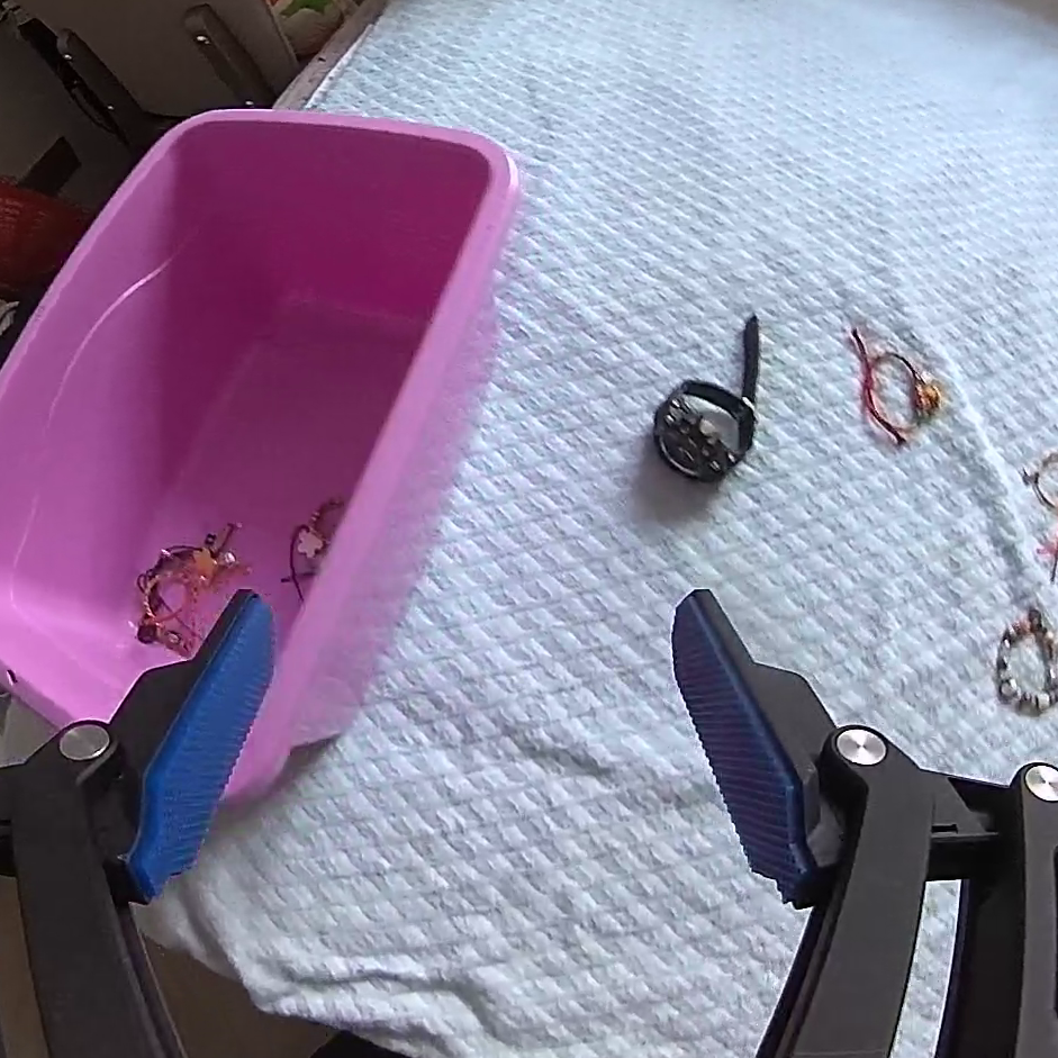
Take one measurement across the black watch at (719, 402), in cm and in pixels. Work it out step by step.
Physical size ≈ 5.4 cm
Opposite edges: (699, 380), (753, 439)
Size in the image = √((753 - 699)² + (439 - 380)²) = 80 px
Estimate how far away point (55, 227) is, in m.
0.87
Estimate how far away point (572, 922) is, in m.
0.35
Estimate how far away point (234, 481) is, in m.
0.49
